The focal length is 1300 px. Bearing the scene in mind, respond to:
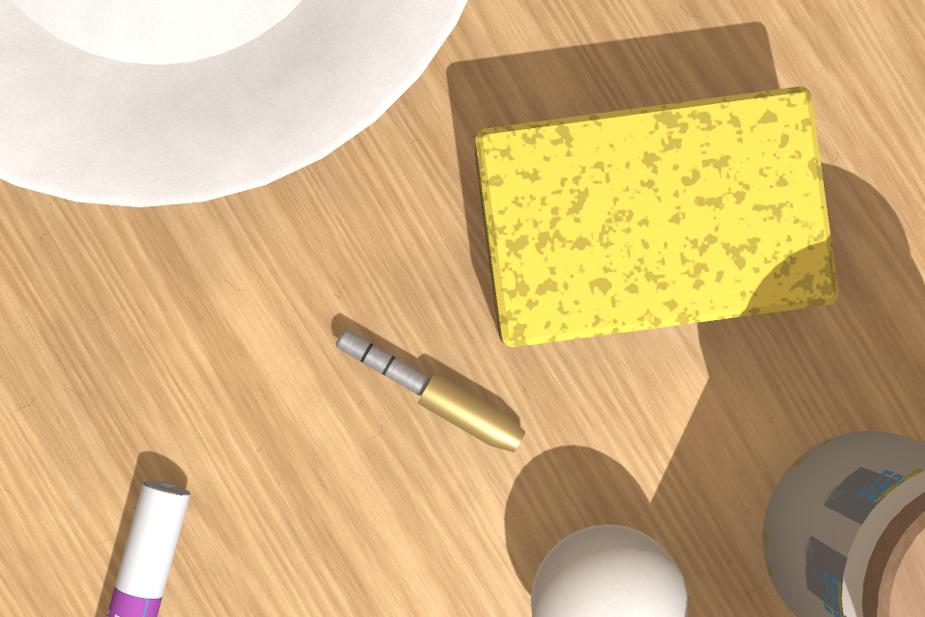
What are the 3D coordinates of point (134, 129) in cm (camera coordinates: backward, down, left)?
(-38.1, -5.2, 9.6)

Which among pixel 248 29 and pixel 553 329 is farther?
pixel 248 29

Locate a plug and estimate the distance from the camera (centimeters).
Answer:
(439, 395), 38.2 centimeters

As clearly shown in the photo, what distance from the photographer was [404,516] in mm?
393

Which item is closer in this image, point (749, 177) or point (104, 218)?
point (749, 177)

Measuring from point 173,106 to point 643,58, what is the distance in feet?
0.464

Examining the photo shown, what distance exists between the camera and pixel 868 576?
29.6cm

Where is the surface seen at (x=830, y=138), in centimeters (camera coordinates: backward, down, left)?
(-39.4, -5.2, -11.1)

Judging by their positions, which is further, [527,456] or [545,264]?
[527,456]

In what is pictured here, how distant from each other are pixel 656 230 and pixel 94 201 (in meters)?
0.159

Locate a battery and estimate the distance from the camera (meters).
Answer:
[149, 550], 0.379 meters

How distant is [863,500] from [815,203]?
0.292 feet

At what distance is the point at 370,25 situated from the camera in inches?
14.97

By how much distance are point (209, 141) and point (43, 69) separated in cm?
5.6

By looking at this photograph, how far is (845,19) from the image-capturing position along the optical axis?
39.4 cm

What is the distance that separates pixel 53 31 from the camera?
1.280ft

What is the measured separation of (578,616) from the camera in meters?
0.350

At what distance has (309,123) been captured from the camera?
0.374m

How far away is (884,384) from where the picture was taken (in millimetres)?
393
